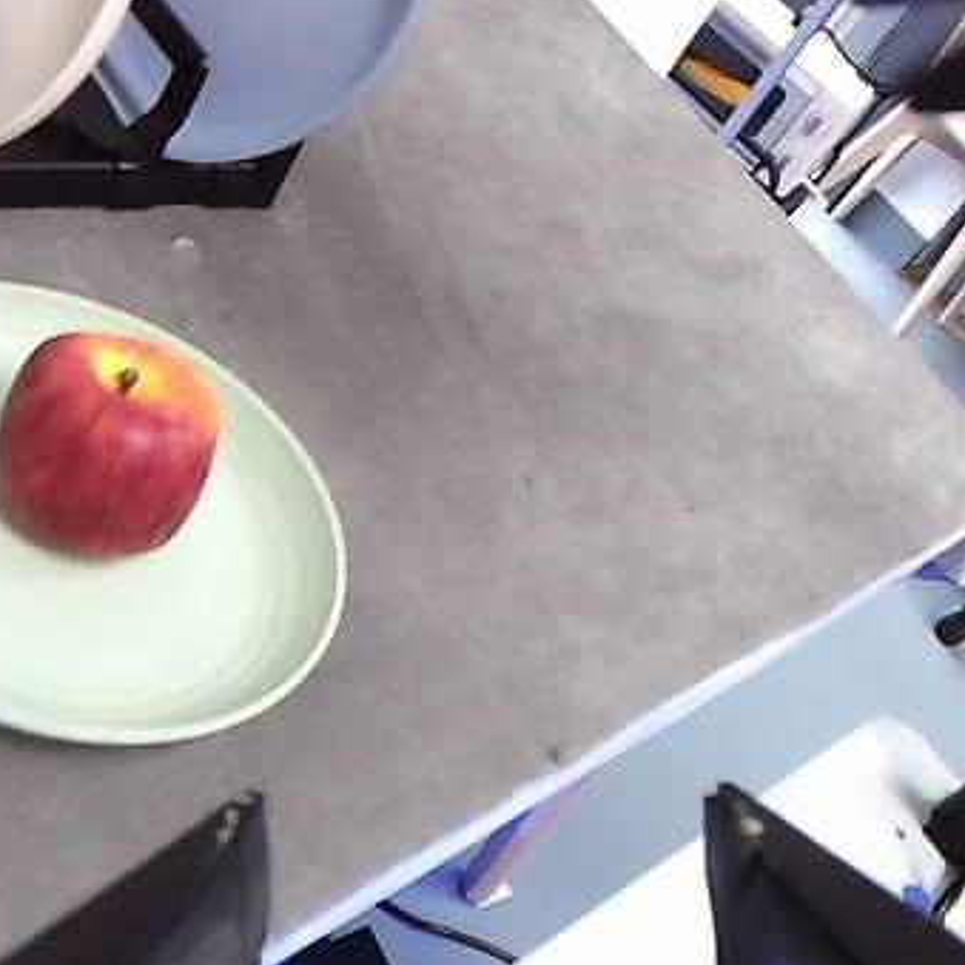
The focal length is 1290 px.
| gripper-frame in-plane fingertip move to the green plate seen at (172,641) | left by 4.4 inches, down by 4.3 inches |
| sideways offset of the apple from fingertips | left by 4.8 inches |
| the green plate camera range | 17.8 inches |
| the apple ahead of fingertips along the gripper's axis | 11.7 inches |
